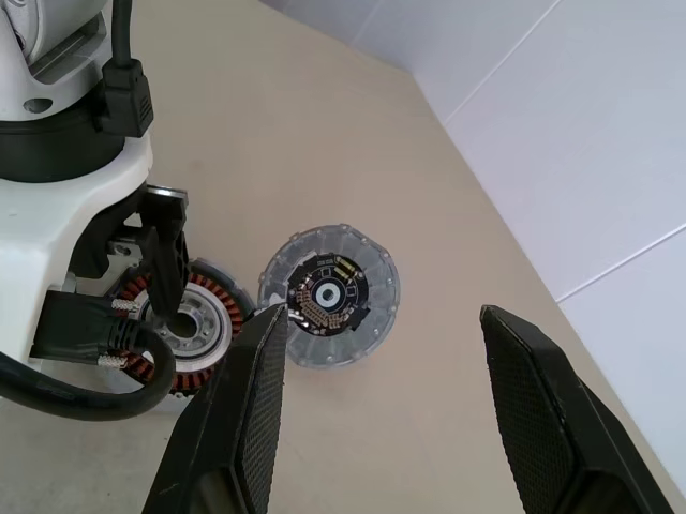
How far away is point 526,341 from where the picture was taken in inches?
3.30

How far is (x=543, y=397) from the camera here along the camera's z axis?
72 millimetres

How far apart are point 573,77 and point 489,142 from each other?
0.543ft

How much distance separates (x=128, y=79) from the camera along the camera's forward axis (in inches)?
5.29

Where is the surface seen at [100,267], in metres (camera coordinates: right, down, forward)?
(-0.093, 0.006, 0.166)

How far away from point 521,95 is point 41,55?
775 millimetres

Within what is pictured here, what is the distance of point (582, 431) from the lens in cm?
6.6

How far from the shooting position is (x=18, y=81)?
0.372 ft

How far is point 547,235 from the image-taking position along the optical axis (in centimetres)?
68.9

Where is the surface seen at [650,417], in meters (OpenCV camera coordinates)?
(0.414, 0.217, 0.550)

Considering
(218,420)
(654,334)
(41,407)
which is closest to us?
(218,420)

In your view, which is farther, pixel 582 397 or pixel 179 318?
pixel 179 318

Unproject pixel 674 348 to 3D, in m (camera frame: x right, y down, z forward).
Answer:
(0.442, 0.125, 0.545)

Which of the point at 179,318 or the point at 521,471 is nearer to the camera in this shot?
the point at 521,471

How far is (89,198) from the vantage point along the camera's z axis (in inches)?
5.49

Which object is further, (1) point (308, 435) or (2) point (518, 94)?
(2) point (518, 94)

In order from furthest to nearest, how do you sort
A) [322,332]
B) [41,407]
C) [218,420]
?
[322,332], [41,407], [218,420]

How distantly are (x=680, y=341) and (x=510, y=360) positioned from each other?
621 millimetres

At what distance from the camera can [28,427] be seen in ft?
0.628

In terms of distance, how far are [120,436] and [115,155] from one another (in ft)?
0.470

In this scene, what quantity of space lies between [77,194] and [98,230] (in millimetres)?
20

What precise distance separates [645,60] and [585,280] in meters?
0.325

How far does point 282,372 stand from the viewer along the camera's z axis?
0.315 feet
